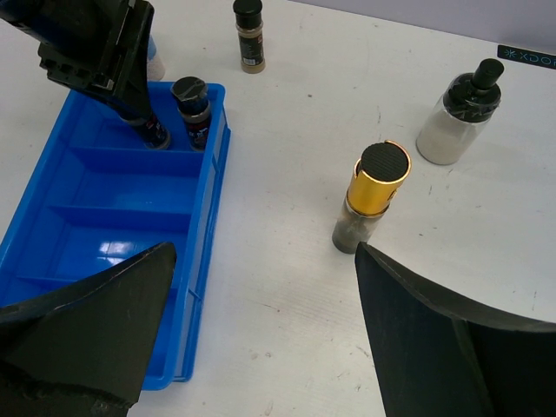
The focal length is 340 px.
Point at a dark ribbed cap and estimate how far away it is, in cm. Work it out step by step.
Pixel: (254, 21)
Endpoints: (235, 14), (261, 14)
Span in pixels = 261 − 235 = 26 px
Real span ≈ 3.5 cm
Distance = focal length × real span ÷ span in pixels = 340 × 3.5 ÷ 26 = 45.8 cm
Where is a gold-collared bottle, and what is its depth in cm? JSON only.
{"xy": [383, 168], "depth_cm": 27.0}
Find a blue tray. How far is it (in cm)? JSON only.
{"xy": [105, 197], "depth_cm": 45.2}
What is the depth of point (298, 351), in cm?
37.1
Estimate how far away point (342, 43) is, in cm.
58.1
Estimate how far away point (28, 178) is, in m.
0.473
